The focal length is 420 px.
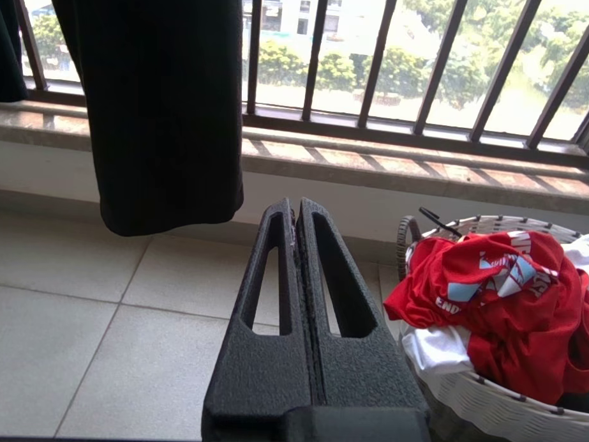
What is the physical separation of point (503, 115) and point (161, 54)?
897 mm

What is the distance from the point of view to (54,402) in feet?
2.313

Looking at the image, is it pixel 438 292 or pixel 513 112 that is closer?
pixel 438 292

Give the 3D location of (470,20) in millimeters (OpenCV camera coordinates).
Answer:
(338, -389, 842)

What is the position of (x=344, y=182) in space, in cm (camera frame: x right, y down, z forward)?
(10.5, -8.4, 93.6)

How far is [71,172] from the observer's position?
0.964 meters

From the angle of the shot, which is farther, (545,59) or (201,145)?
(545,59)

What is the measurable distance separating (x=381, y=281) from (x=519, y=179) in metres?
0.382

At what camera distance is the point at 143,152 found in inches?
12.57

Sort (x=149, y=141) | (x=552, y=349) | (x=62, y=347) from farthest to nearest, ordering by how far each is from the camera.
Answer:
(x=62, y=347) → (x=552, y=349) → (x=149, y=141)

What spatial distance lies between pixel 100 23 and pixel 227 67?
87 mm

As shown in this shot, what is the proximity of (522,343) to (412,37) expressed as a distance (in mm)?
639

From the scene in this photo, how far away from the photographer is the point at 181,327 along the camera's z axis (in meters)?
0.867

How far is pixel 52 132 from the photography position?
2.924 feet

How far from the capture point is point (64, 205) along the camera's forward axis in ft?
3.393

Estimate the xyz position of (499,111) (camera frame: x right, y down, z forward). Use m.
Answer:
(0.452, -0.243, 0.969)

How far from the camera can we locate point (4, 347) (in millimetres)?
771

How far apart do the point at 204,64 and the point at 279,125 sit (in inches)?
26.52

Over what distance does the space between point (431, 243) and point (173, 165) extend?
0.424m

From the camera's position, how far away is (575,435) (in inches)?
19.17

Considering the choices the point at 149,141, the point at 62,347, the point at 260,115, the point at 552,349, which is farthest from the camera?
the point at 260,115

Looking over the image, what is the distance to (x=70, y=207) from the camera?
1036 millimetres

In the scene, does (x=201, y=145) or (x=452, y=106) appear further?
(x=452, y=106)
